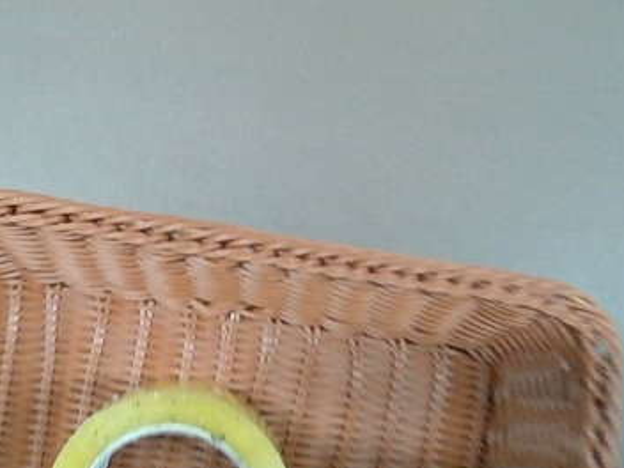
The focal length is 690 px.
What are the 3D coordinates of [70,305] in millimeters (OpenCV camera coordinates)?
(-125, 37, 343)

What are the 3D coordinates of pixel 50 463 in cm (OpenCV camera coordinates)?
(-13.4, 11.8, 33.4)

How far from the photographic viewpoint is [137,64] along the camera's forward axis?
14.35 inches

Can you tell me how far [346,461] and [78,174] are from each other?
20.5 centimetres

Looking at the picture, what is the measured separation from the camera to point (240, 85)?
36.9 cm

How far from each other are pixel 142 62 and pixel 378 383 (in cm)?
21.0

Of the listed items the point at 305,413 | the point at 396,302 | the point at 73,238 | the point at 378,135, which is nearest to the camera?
the point at 73,238

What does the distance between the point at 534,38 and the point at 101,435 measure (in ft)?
0.992

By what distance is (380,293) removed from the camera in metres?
0.322

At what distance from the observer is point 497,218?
376 mm

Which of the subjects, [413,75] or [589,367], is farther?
[413,75]

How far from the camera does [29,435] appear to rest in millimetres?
334

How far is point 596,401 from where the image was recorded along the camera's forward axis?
1.018 feet

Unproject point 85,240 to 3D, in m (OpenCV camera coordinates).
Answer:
(-0.104, 0.003, 0.306)

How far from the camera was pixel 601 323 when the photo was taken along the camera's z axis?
311 millimetres

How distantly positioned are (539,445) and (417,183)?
0.142 m

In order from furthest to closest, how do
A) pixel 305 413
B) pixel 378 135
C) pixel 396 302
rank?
pixel 378 135, pixel 305 413, pixel 396 302

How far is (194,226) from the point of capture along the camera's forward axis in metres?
0.299

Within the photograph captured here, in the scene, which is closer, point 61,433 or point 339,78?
point 61,433

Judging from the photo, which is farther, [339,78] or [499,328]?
[339,78]

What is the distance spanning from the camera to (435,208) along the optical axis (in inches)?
14.67

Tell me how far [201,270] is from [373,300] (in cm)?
8.2

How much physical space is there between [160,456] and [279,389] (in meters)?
0.070
